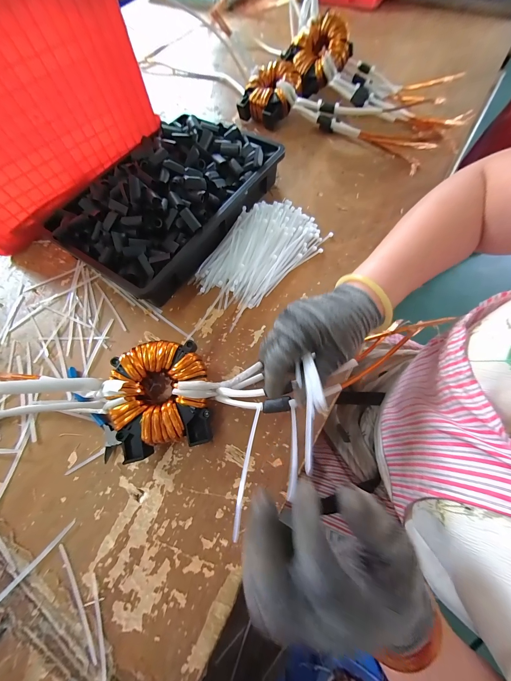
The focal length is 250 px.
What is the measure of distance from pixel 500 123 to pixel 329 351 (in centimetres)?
161.9

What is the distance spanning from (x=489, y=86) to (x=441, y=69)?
5.90 inches

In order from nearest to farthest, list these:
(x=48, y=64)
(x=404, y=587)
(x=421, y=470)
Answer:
(x=404, y=587), (x=421, y=470), (x=48, y=64)

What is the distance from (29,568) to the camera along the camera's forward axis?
272mm

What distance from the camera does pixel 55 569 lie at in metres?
0.272

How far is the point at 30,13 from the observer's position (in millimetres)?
297

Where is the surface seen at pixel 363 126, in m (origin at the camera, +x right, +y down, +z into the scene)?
(0.229, -0.454, 0.524)

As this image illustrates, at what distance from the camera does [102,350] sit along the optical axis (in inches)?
14.45

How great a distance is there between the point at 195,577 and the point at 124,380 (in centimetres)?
22.6

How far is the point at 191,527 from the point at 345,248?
456 millimetres

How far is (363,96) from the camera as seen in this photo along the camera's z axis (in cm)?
53.2

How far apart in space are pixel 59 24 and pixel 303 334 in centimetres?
50.8

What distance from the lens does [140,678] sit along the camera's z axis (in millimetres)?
236

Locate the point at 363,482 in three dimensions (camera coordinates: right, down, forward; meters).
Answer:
(0.166, 0.219, 0.380)

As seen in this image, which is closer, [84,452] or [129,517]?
[129,517]

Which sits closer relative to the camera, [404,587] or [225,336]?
[404,587]

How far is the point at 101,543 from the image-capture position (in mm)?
280

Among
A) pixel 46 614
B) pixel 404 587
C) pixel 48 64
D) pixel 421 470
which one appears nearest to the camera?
pixel 404 587

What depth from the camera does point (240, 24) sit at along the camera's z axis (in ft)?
2.504

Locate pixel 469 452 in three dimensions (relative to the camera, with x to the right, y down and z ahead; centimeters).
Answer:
(16.4, 8.5, 18.9)

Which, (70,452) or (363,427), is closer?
(70,452)

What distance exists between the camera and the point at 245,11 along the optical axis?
2.499 ft

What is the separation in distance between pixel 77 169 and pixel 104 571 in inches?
23.35
